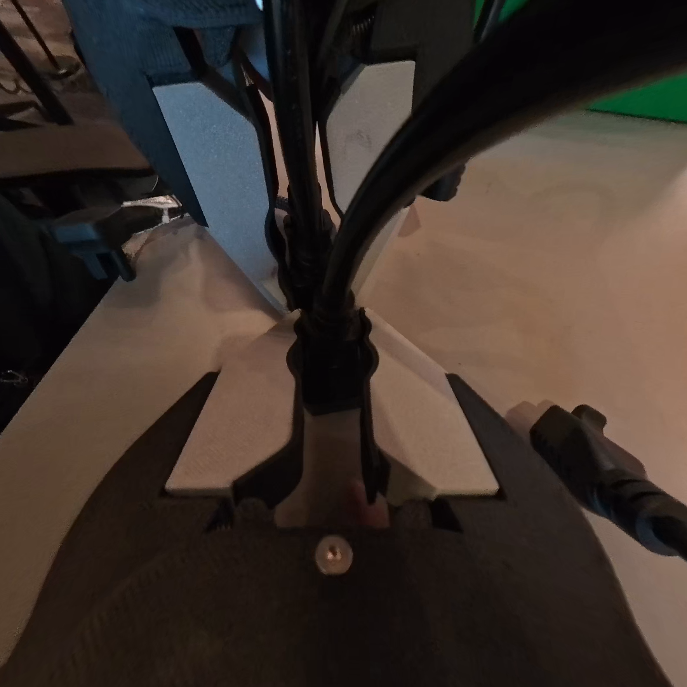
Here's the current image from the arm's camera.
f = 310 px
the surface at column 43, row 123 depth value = 56.4 inches
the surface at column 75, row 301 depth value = 11.3 inches
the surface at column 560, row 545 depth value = 2.2 inches
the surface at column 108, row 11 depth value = 2.7 inches
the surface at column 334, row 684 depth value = 1.5 inches
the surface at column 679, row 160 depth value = 9.9 inches
